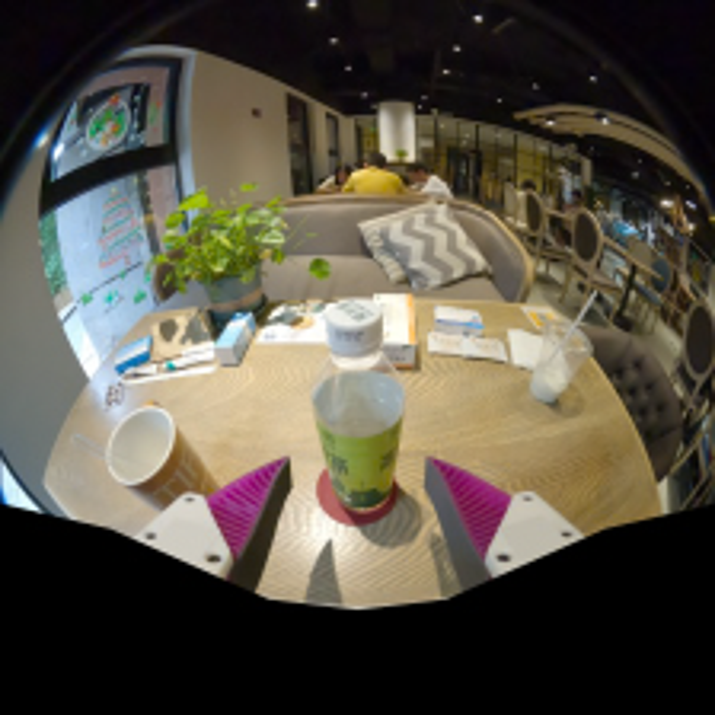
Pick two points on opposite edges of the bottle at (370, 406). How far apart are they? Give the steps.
True span ≈ 5.5 cm
Opposite edges: (314, 406), (403, 406)
Span in the image = 403 − 314 = 89 px
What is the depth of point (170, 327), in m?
0.502
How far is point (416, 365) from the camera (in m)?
0.443
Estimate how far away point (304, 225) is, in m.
1.347
